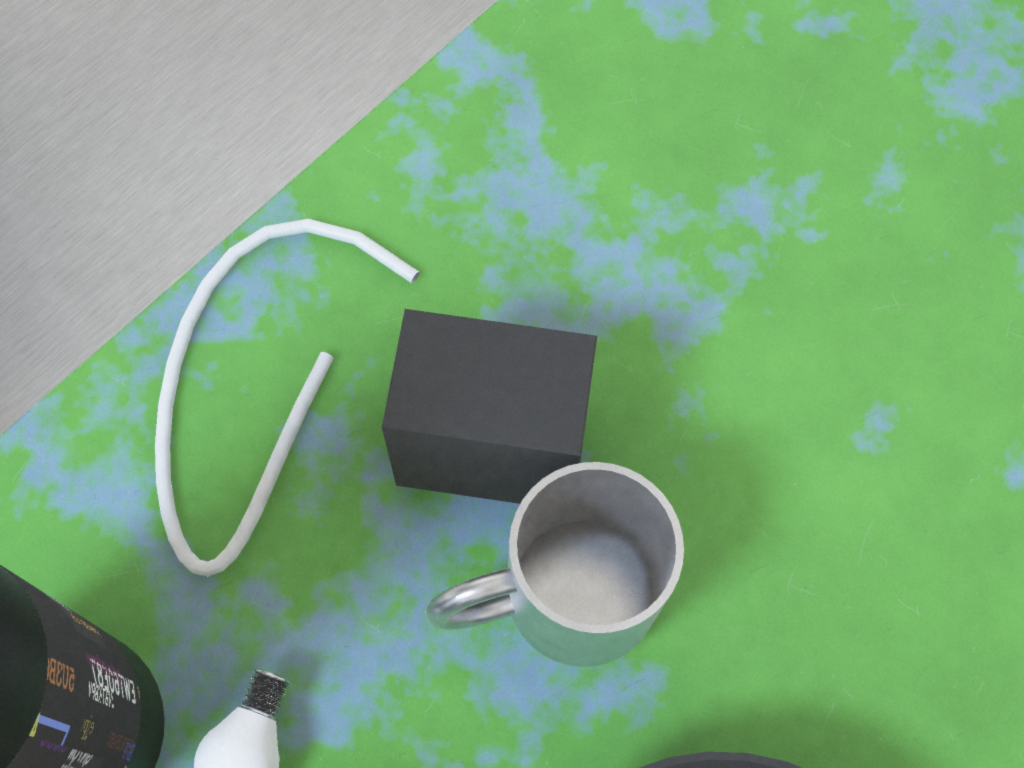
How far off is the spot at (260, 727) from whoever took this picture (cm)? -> 52.5 cm.
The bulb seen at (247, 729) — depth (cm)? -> 52.2 cm from the camera.
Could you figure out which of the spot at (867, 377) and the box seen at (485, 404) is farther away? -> Probably the spot at (867, 377).
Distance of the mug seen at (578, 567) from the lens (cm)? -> The depth is 57.4 cm.
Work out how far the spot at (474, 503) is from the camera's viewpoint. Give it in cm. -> Estimated at 58.8 cm.
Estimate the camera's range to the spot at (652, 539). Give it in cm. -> Estimated at 54.4 cm.
